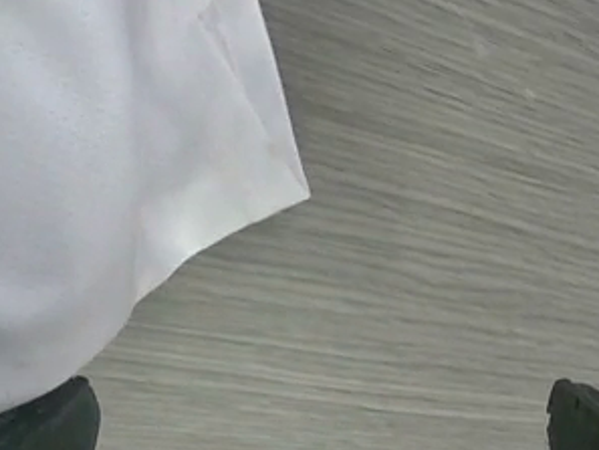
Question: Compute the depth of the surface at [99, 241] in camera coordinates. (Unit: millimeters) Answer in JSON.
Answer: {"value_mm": 124}

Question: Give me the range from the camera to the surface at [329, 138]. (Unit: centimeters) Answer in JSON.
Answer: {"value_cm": 20}

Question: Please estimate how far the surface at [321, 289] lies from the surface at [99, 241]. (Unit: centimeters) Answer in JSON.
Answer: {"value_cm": 10}

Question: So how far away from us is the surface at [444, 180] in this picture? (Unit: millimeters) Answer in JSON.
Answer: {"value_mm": 220}

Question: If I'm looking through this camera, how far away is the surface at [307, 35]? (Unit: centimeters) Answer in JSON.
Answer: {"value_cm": 20}

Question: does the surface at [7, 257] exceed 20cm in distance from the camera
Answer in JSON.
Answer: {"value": false}

